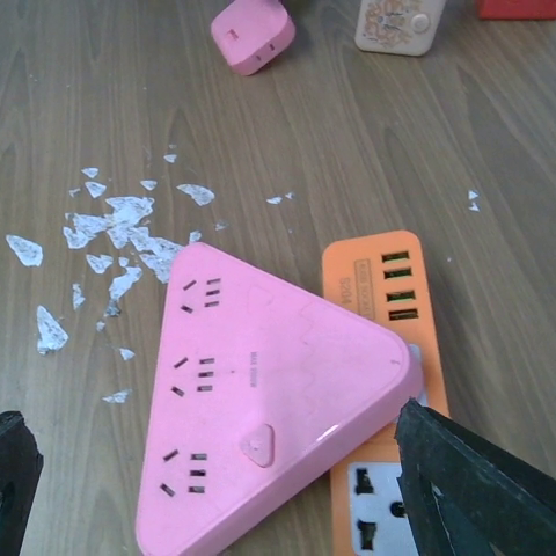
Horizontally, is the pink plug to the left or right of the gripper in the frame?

Right

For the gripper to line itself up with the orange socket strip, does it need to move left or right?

Right

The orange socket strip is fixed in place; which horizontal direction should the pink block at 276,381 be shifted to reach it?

Right

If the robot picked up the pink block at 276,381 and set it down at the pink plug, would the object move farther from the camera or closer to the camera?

Farther

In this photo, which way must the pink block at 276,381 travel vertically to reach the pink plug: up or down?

Up

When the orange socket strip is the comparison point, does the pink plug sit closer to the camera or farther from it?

Farther

